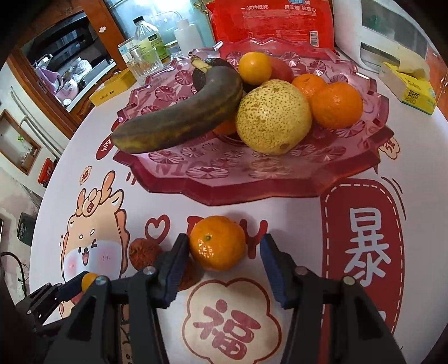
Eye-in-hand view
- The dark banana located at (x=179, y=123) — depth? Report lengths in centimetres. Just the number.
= 10.0
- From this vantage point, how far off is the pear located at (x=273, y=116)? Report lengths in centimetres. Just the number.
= 10.7
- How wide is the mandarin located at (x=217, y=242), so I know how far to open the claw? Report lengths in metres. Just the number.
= 0.038
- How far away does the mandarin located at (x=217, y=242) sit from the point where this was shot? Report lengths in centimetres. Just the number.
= 10.4
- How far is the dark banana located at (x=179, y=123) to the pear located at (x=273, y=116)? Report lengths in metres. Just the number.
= 0.063
